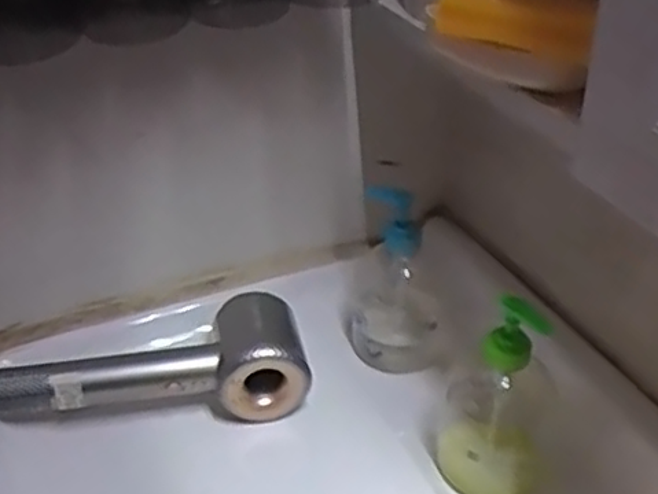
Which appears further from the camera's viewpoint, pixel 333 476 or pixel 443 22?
pixel 333 476

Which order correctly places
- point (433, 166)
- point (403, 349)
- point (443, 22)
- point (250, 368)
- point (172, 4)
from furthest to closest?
1. point (433, 166)
2. point (403, 349)
3. point (250, 368)
4. point (172, 4)
5. point (443, 22)

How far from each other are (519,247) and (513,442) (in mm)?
198

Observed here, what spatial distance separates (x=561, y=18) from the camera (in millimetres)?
456

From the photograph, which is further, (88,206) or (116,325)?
(116,325)

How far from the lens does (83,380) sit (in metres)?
0.66

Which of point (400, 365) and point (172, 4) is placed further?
point (400, 365)

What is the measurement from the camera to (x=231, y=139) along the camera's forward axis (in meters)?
0.71

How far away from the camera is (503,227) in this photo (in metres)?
0.74

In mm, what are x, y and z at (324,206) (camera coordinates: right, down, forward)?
(-4, -40, 790)

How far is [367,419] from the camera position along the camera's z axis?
75.2 cm

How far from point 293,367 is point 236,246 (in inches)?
6.99

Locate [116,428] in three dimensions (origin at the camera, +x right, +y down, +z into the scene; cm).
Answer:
(-18.1, 15.4, 68.7)

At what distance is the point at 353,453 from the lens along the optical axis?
73.8 centimetres

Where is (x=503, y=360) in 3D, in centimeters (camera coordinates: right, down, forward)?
(12.2, 7.9, 57.2)

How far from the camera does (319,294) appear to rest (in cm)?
77.0

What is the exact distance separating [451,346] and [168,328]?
0.27 metres

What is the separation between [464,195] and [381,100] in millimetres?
124

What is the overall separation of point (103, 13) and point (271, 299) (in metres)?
0.29

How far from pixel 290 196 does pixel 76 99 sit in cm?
25.8

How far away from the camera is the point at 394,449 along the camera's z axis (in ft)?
2.49

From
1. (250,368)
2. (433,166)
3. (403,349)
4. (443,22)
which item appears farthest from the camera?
(433,166)

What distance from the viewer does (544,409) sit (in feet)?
1.95
